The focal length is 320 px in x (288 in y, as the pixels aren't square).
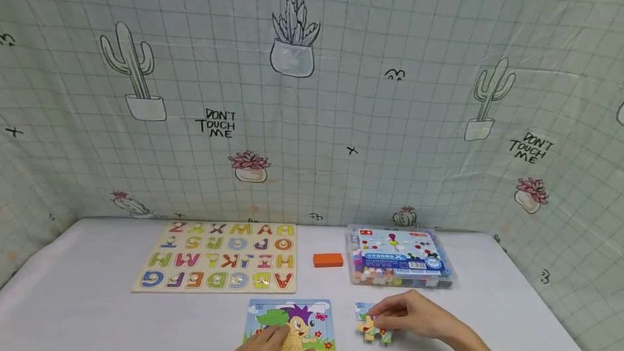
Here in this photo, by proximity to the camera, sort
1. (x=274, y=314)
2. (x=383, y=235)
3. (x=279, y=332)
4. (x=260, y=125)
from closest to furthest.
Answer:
(x=279, y=332) → (x=274, y=314) → (x=260, y=125) → (x=383, y=235)

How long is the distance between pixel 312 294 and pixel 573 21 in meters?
0.667

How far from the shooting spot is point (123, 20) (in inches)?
19.48

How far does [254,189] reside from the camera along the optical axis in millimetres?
711

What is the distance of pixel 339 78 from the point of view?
22.34 inches

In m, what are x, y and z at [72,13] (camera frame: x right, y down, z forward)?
(-0.336, -0.252, 0.484)

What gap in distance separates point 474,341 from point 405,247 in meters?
0.277

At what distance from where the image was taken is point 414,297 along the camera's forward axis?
1.612 ft

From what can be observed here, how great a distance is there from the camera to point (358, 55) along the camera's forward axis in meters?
0.542

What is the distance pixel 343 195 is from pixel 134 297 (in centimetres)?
45.0

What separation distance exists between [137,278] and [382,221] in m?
0.532

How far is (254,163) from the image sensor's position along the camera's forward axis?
2.190 feet

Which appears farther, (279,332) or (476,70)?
(476,70)

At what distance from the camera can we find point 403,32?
524 millimetres

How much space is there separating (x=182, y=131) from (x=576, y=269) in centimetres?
76.7

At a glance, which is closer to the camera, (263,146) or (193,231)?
(263,146)

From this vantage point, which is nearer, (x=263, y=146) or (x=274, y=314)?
(x=274, y=314)

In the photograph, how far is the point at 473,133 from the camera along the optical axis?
637mm

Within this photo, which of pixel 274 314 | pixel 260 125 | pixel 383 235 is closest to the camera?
pixel 274 314

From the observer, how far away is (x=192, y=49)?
53.0 cm

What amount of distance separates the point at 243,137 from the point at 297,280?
12.90 inches

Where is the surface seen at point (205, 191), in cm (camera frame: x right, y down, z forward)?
(-22.4, 3.7, 68.7)

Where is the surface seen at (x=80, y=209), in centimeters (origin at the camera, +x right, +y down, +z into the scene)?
(-50.9, 8.4, 72.1)
